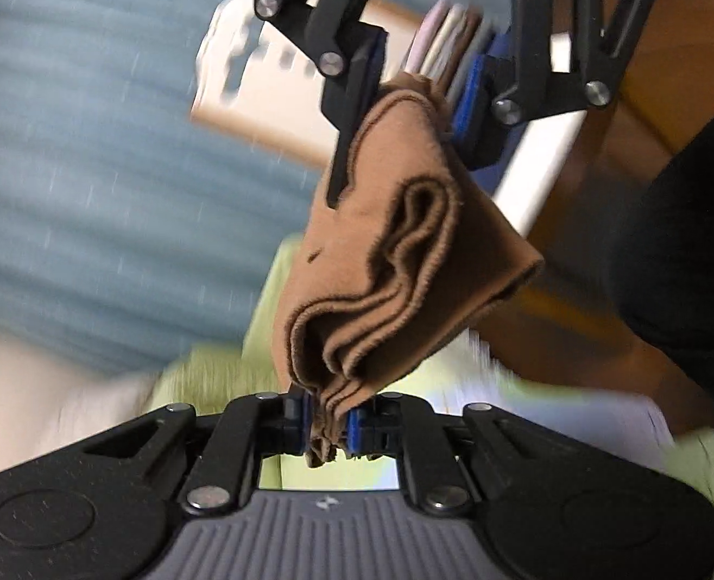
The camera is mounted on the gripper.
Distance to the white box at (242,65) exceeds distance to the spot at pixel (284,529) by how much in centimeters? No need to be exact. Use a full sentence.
Along the depth axis, the white box at (242,65) lies beyond the spot at pixel (284,529) by 65 centimeters.

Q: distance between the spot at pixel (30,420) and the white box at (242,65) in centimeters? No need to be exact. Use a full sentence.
The real-world distance between the spot at pixel (30,420) and the white box at (242,65) is approximately 136 centimeters.

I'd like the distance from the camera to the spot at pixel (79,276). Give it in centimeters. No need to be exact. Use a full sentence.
Along the camera's viewing axis, the spot at pixel (79,276) is 133 centimeters out.

